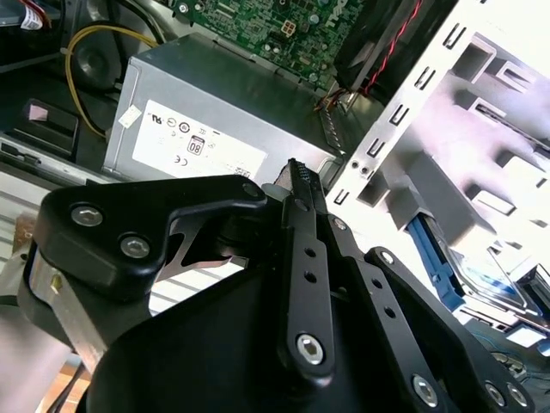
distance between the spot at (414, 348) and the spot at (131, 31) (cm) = 31.8
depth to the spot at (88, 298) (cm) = 7.0
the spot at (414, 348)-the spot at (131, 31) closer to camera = spot at (414, 348)
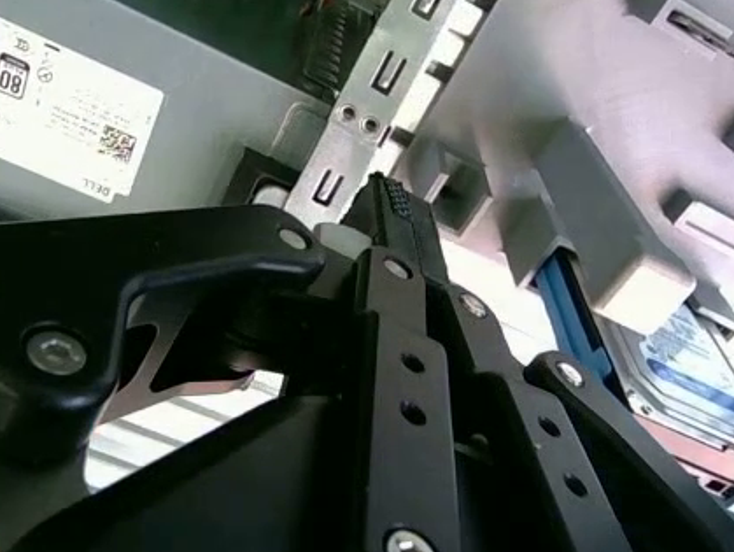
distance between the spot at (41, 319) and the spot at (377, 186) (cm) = 9.3
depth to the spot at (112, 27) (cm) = 18.7
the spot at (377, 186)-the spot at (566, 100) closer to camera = spot at (377, 186)
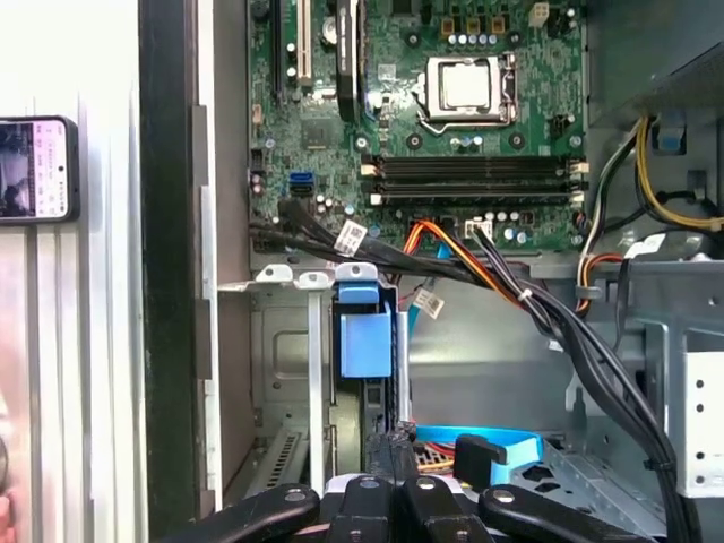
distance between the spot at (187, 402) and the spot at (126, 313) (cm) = 21.0
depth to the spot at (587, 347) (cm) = 24.6
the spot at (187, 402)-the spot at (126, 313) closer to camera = spot at (187, 402)
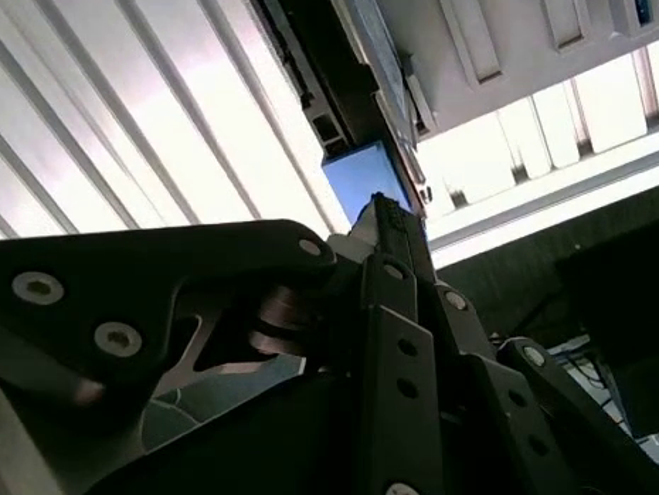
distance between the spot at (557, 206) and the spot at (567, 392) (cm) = 26.8
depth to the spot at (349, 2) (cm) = 17.5
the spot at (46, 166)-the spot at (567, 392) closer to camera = spot at (567, 392)
